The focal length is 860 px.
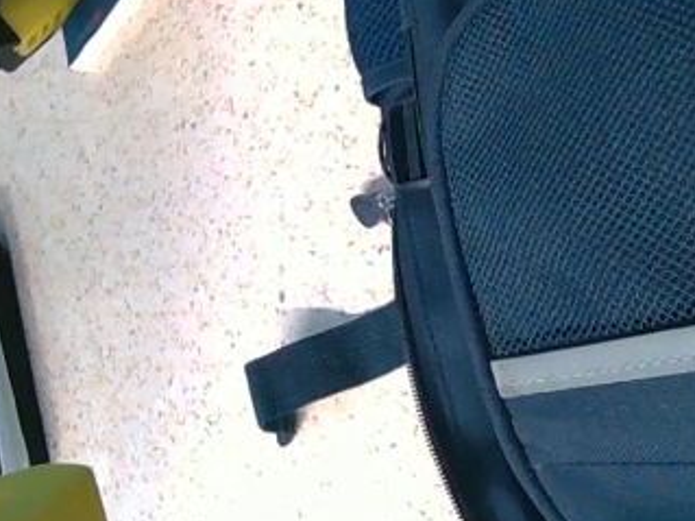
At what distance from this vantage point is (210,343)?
0.412 meters

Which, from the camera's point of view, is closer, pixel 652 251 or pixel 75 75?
pixel 652 251

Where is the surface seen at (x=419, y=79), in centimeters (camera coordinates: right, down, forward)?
(2.1, -5.3, 24.7)

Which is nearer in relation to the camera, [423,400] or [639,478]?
[639,478]

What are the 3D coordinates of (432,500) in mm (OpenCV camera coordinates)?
(31, 85, 311)

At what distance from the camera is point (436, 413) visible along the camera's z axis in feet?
0.858

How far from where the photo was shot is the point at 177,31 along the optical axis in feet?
1.425

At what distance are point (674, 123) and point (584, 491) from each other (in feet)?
0.285

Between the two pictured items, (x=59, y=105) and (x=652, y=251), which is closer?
(x=652, y=251)

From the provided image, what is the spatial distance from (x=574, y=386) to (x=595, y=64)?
74mm

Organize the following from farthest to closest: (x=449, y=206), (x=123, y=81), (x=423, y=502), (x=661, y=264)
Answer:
1. (x=123, y=81)
2. (x=423, y=502)
3. (x=449, y=206)
4. (x=661, y=264)

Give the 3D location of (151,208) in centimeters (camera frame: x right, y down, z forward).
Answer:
(-9.8, -2.7, 45.1)

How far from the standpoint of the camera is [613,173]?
0.180 meters

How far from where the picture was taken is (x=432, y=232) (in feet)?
0.888

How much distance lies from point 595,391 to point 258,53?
0.252 meters

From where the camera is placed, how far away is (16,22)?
0.451 m

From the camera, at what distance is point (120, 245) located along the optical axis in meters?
0.472

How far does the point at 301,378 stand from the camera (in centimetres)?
33.3

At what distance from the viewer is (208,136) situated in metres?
0.415

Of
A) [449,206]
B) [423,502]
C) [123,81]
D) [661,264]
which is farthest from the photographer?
[123,81]

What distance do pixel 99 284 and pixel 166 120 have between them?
0.105 meters

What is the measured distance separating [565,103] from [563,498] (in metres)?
0.093

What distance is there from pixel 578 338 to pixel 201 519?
271 millimetres
